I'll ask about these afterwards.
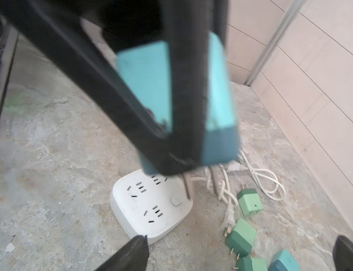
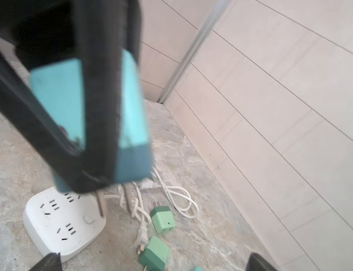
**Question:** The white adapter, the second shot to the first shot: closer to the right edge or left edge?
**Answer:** right edge

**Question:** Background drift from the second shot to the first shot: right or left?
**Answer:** right

